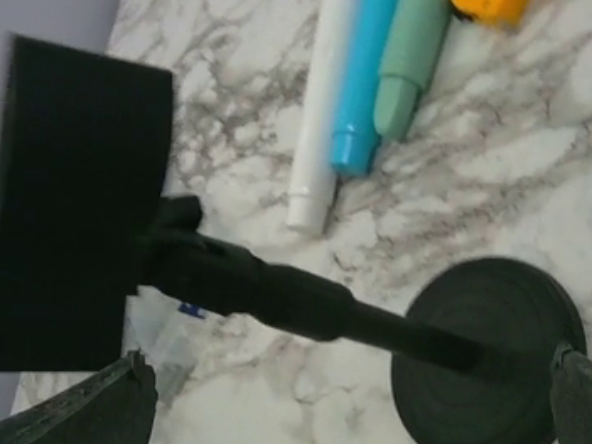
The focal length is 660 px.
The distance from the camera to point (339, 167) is 43.9 centimetres.
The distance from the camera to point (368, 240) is 42.7 centimetres.
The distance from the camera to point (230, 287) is 22.8 centimetres.
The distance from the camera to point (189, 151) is 66.0 centimetres.
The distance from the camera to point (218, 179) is 60.0 centimetres.
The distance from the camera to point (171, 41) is 78.5 centimetres.
